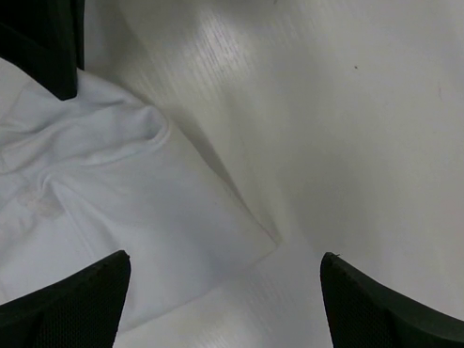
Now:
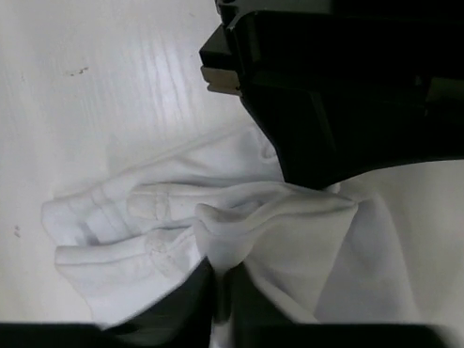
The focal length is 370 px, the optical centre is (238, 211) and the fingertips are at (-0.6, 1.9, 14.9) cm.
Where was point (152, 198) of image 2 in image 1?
out of view
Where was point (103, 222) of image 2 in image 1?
out of view
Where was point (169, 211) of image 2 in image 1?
[4, 162]
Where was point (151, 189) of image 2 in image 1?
out of view
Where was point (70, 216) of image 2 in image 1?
out of view
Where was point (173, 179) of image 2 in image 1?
[0, 141]
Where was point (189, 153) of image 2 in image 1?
[4, 119]
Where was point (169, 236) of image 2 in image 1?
[33, 187]
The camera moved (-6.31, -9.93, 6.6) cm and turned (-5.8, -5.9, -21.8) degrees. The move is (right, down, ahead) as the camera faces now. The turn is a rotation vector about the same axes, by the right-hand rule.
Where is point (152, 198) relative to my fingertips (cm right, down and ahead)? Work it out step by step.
Match in image 1: out of view, so can't triangulate
Depth by eye ≈ 18.1 cm
Right of the camera = (x - centre x) × depth / focal length = (152 - 238) × 18.1 / 370 = -4.2 cm
Down from the camera = (y - centre y) × depth / focal length = (198 - 211) × 18.1 / 370 = -0.6 cm
From the fingertips = (right, down, depth) - fingertips = (-4.2, -0.6, 18.1) - (-0.6, 1.9, 14.9) = (-3.6, -2.5, 3.2) cm
Would the fingertips close on that exact spot? no
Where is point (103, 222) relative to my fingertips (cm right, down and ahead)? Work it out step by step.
Match in image 1: out of view, so can't triangulate
Depth by eye ≈ 20.5 cm
Right of the camera = (x - centre x) × depth / focal length = (103 - 238) × 20.5 / 370 = -7.5 cm
Down from the camera = (y - centre y) × depth / focal length = (222 - 211) × 20.5 / 370 = 0.6 cm
From the fingertips = (right, down, depth) - fingertips = (-7.5, 0.6, 20.5) - (-0.6, 1.9, 14.9) = (-6.9, -1.3, 5.6) cm
Would the fingertips close on that exact spot? no
